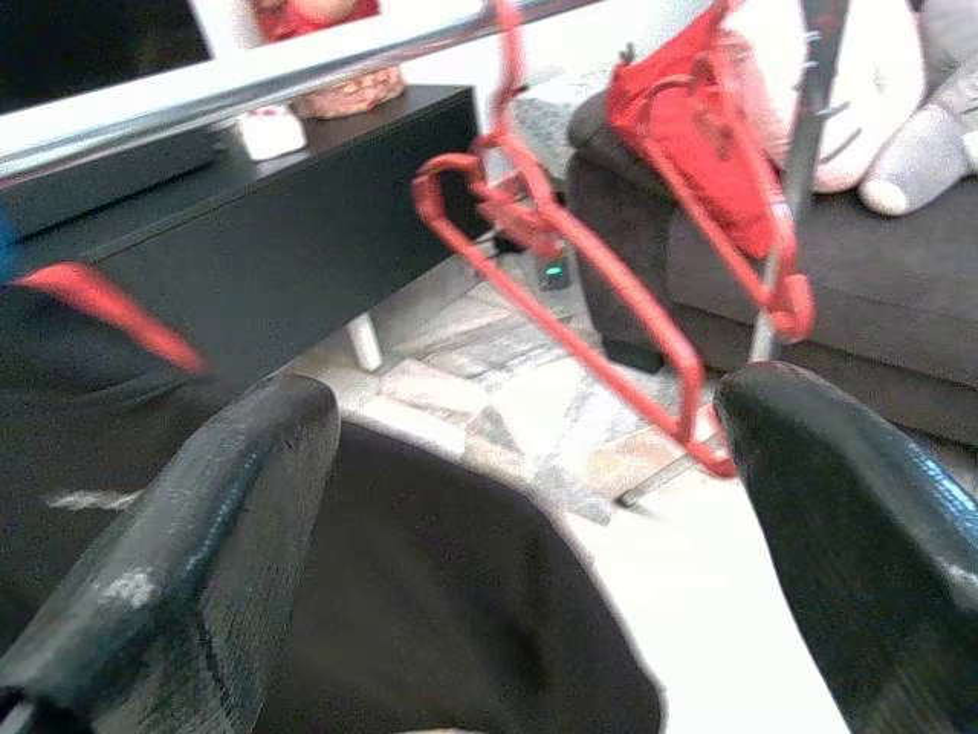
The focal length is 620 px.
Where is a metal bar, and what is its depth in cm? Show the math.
Pixel: (52, 136)
Edge pixels: (236, 54), (250, 107)
Size in the image = sqrt((250 - 236)^2 + (107 - 54)^2) = 55 px
Real size ≈ 2.0 cm
Depth = focal length * real size / size in the image = 620 * 2.0 / 55 = 22.5 cm
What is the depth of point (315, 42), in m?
0.252
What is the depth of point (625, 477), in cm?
109.7
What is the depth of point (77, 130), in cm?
21.5
